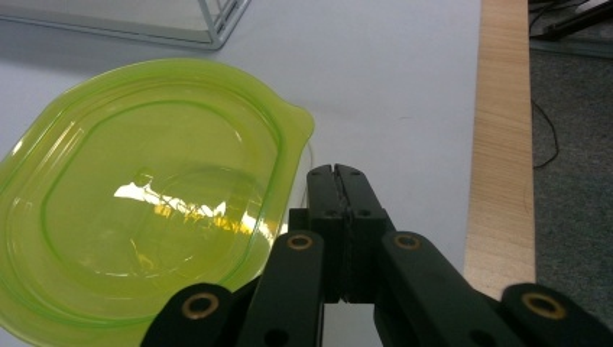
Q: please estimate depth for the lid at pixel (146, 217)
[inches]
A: 6.3 in, roughly.
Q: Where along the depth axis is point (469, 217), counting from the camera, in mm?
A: Maybe 165 mm.
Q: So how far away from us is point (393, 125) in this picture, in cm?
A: 18.4 cm, roughly.
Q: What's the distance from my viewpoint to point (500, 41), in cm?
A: Point (500, 41) sits about 22.6 cm away.
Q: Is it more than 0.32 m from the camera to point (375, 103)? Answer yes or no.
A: No.
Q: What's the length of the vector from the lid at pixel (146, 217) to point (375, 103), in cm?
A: About 14.4 cm, straight-line.
